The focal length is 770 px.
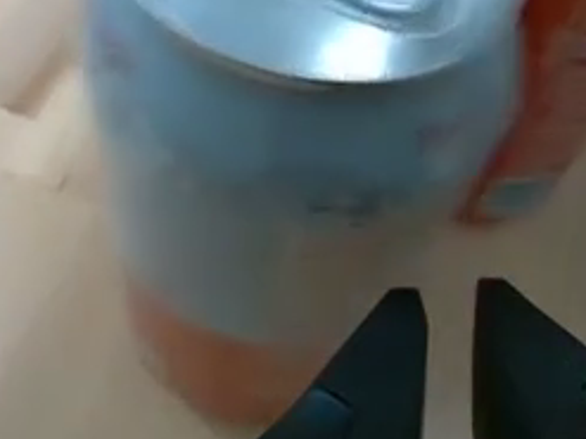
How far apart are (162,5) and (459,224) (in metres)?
0.154

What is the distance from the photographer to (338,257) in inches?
4.29

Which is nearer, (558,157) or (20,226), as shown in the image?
(558,157)

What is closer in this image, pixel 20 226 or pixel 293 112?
pixel 293 112

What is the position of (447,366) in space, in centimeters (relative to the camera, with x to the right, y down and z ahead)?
(1.9, 1.8, 9.4)

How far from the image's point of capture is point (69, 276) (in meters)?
0.255

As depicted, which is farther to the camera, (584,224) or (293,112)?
(584,224)

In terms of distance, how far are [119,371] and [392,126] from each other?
132 mm

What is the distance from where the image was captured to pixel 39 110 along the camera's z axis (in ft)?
0.937

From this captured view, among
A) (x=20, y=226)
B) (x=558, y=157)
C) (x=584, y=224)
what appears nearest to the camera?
(x=558, y=157)

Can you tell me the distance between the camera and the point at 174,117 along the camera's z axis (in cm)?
9.7

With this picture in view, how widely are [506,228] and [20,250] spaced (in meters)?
0.155

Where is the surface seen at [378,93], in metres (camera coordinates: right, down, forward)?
(0.010, -0.015, 0.091)

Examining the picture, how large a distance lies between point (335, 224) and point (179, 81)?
27mm

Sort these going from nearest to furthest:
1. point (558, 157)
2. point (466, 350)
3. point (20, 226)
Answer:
point (466, 350) → point (558, 157) → point (20, 226)

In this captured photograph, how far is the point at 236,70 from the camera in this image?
8.9 cm

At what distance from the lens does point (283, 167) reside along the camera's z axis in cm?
9.6

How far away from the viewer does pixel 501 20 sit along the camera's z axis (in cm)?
10.1

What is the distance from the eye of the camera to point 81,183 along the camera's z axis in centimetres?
27.2

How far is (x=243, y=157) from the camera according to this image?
0.096 meters

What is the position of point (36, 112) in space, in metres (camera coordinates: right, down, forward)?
(-0.092, -0.039, 0.285)

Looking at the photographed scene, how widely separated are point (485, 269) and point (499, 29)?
129 millimetres
